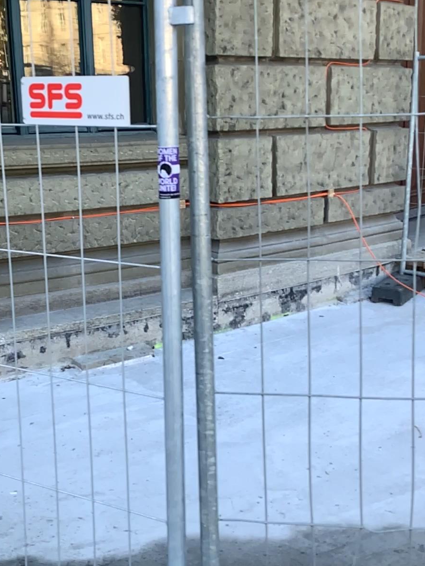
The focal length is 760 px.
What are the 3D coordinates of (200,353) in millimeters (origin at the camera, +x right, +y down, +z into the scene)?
(-25, 145, 1557)

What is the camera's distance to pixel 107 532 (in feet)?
9.58

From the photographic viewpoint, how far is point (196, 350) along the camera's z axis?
1.55 meters

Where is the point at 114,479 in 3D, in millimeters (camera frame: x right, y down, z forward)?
(-425, 851, 3318)

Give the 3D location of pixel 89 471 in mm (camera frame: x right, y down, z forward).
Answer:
(-381, 584, 2362)

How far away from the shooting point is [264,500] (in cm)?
330

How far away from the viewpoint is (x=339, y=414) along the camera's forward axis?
4048mm

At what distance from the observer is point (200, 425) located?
64.6 inches

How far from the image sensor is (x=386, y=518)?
3.14 meters

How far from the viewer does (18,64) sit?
3132 mm

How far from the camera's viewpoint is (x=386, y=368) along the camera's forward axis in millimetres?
4608

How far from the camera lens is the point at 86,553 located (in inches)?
111
